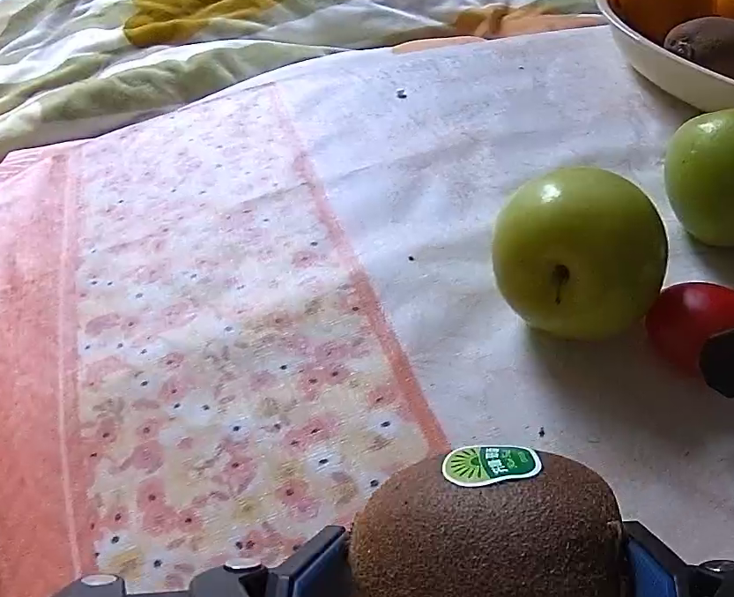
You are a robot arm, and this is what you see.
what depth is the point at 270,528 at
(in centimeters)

About 17.1 centimeters from the camera.

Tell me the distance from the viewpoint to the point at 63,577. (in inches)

Approximately 6.5 inches.

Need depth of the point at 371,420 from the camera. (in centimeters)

Roughly 19.3 centimeters from the viewpoint.

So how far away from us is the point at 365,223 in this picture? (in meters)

Roughly 0.256 meters from the viewpoint.

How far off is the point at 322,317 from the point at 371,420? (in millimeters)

roughly 45 millimeters

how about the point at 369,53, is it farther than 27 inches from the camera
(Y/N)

N

